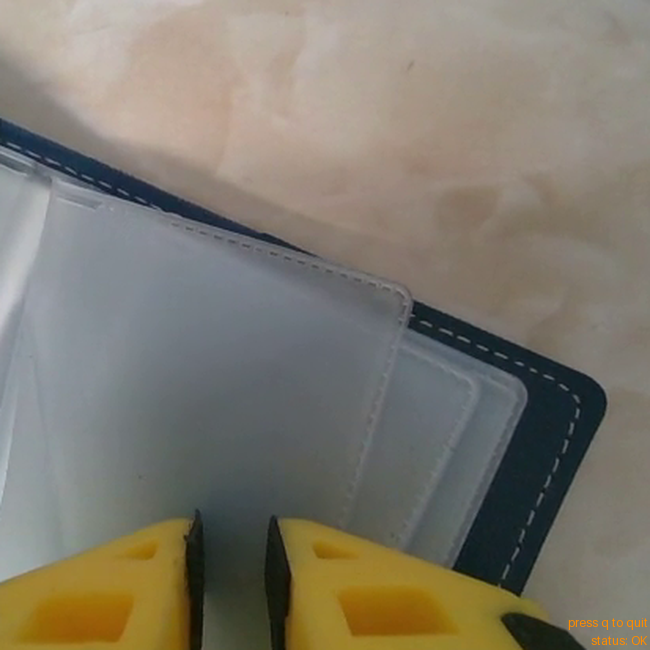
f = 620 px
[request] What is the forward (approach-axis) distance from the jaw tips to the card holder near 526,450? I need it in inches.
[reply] 0.3 in.
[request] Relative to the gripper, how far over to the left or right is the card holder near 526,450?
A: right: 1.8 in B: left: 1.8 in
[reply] A
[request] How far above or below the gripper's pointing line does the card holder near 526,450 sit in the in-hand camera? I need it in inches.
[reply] Up: 0.5 in.
